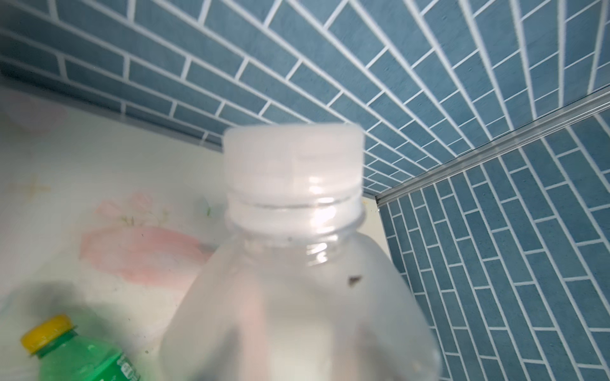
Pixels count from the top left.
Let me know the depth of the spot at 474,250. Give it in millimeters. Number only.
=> 596
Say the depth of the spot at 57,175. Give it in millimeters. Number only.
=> 261
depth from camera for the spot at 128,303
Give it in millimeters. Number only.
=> 263
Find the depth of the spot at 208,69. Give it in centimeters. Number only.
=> 30.1
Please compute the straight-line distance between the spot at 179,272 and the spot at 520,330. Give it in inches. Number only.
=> 29.9
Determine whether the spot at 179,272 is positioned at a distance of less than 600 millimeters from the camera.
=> Yep.
